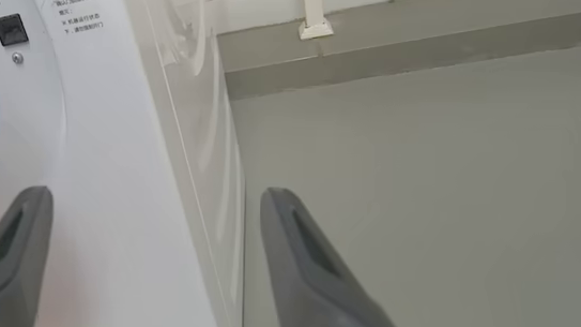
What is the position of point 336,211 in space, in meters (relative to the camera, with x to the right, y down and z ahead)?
(0.060, 0.066, 0.782)

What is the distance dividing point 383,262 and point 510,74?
54.3 cm

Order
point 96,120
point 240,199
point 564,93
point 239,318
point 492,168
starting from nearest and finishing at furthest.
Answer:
1. point 96,120
2. point 239,318
3. point 240,199
4. point 492,168
5. point 564,93

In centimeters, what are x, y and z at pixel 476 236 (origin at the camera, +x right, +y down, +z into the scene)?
(21.4, 8.5, 71.7)

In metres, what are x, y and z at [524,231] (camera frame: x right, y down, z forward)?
(0.266, 0.077, 0.715)

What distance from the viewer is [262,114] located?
1051 millimetres

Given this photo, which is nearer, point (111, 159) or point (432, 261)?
point (111, 159)

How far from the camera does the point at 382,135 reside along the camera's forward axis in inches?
37.04

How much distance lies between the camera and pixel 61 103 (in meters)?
0.359

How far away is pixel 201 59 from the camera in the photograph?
560 millimetres

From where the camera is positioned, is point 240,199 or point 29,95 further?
point 240,199

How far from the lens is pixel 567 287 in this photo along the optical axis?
63.5 centimetres

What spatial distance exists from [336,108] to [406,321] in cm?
48.9

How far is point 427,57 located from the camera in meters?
1.091

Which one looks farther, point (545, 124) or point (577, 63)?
point (577, 63)

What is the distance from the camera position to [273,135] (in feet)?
3.178

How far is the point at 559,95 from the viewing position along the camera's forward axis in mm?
979

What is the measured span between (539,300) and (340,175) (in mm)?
314

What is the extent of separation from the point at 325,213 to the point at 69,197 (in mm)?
447

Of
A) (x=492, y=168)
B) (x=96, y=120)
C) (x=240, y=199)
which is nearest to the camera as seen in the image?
(x=96, y=120)

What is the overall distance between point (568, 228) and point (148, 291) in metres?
0.508

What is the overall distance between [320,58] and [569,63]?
0.427 meters

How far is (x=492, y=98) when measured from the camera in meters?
0.999
